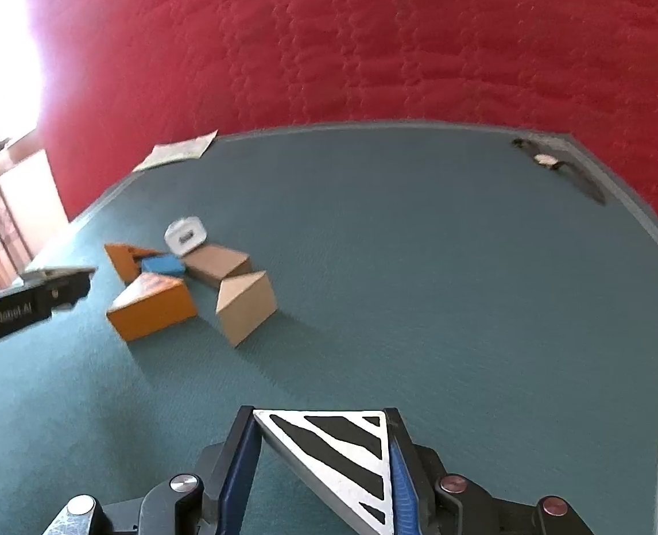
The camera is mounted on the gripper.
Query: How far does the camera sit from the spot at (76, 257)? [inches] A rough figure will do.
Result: Approx. 13 in.
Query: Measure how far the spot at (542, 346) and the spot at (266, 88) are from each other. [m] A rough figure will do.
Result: Approx. 0.59 m.
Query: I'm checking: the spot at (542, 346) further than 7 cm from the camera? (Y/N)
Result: Y.
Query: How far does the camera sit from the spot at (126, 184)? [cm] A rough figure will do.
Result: Approx. 51 cm.
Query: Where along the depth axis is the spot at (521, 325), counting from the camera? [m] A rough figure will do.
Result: Approx. 0.18 m.
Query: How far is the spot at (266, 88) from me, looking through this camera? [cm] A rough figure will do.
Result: Approx. 57 cm.
